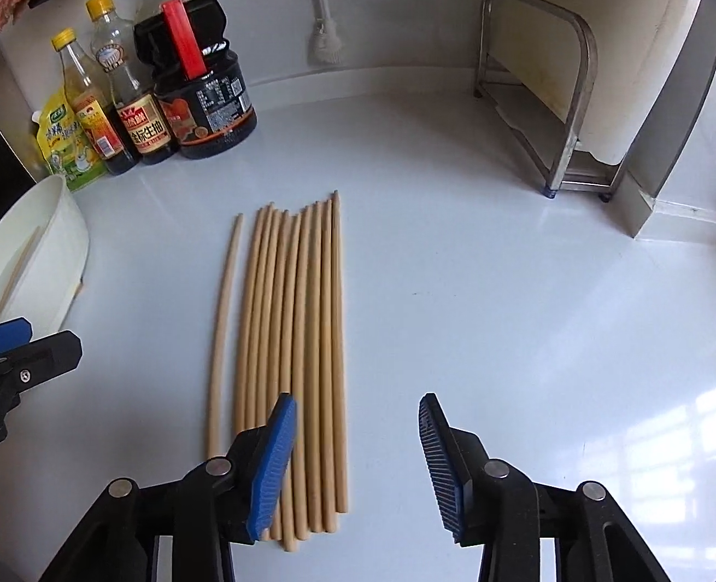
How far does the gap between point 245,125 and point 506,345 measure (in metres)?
0.35

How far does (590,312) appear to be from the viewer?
199 mm

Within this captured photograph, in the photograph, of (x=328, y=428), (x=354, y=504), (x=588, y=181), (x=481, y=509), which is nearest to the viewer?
(x=481, y=509)

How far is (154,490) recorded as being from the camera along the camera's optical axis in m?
0.07

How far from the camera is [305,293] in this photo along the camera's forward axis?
22.3cm

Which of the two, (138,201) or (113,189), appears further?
(113,189)

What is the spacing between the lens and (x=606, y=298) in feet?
0.67

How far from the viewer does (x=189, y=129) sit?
309 mm

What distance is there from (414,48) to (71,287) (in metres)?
0.47

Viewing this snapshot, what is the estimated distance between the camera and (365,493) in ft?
0.51

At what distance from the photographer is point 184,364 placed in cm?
20.5

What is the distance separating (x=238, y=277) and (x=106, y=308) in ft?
0.46

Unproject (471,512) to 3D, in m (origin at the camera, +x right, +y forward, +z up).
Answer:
(0.027, 0.062, -0.050)

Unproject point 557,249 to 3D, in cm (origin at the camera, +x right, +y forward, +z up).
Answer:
(15.6, 23.0, 3.6)

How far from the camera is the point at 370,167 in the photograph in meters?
0.30

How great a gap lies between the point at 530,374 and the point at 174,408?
22.9 centimetres

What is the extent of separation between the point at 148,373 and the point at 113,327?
0.221 ft

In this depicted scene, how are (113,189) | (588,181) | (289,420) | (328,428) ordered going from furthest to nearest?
(113,189)
(588,181)
(328,428)
(289,420)

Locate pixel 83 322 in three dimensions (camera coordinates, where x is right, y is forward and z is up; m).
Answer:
(-0.257, 0.237, -0.022)

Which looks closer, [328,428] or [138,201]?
[328,428]

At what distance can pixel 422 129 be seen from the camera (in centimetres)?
32.9

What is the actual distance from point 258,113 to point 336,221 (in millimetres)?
258

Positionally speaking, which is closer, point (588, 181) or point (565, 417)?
point (565, 417)
